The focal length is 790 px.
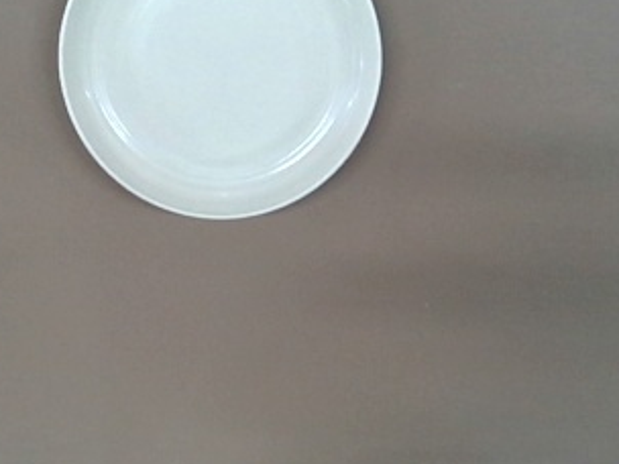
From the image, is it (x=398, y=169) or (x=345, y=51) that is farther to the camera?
(x=398, y=169)

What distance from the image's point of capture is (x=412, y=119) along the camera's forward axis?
525 millimetres

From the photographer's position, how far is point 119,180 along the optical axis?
1.626ft

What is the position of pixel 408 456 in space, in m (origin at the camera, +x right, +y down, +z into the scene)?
(0.073, 0.170, 0.612)

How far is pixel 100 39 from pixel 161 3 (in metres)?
0.045

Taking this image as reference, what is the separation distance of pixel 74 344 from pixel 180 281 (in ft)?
0.302

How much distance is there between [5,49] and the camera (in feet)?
1.593

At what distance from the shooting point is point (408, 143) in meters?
0.530

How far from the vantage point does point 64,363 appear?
22.18 inches

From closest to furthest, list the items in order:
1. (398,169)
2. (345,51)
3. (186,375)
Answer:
(345,51), (398,169), (186,375)

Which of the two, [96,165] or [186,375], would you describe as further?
[186,375]

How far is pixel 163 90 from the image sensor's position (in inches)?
19.67

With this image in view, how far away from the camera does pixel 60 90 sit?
1.631 ft

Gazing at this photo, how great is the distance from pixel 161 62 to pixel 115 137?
0.057 metres

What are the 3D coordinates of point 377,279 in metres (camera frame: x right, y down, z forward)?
(0.047, 0.033, 0.561)

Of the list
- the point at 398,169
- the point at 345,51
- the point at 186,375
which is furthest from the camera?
the point at 186,375

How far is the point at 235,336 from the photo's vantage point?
1.861 feet

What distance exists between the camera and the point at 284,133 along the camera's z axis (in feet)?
1.694

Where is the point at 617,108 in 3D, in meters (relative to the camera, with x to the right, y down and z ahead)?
(0.202, -0.082, 0.536)

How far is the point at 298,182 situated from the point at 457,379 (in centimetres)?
19.7

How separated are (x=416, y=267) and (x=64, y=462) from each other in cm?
30.3

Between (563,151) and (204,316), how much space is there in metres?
0.270
